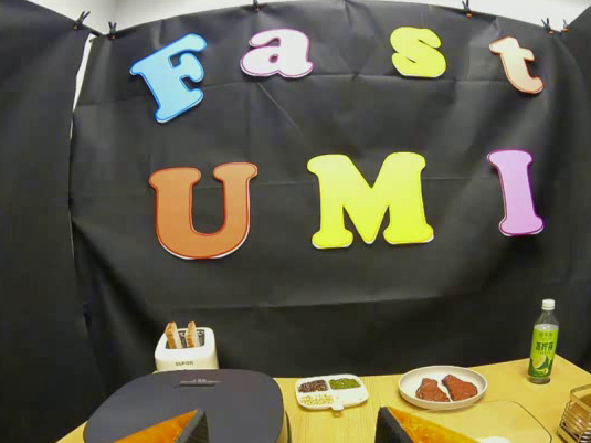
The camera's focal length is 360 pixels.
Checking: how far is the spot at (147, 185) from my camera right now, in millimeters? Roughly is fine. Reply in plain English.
I'd say 968 mm.
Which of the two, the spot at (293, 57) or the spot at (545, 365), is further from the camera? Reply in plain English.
The spot at (293, 57) sits farther back.
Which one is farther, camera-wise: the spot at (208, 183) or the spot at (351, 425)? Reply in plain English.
I think the spot at (208, 183).
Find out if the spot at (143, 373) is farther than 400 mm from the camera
yes
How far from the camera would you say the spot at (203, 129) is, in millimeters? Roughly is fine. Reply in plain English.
About 1004 mm.
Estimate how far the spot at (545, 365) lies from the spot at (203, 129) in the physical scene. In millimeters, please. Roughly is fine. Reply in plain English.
Looks like 1142 mm.
